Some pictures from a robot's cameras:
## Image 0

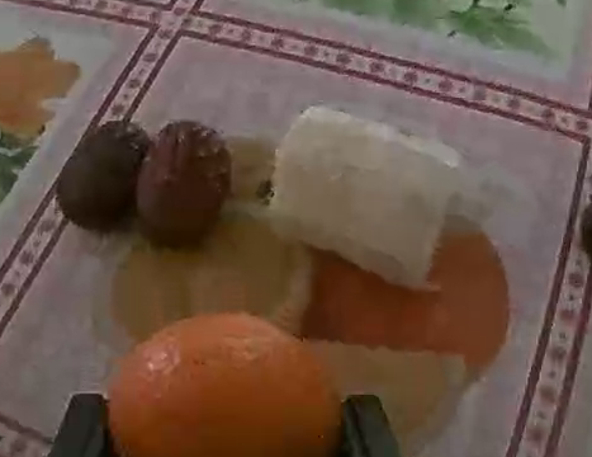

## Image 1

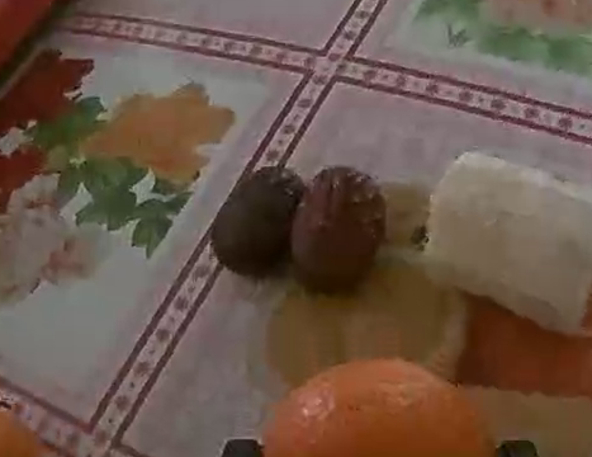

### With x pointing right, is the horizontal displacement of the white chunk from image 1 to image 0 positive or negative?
negative

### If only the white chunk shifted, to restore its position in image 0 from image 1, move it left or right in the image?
left

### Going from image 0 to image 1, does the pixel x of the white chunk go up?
yes

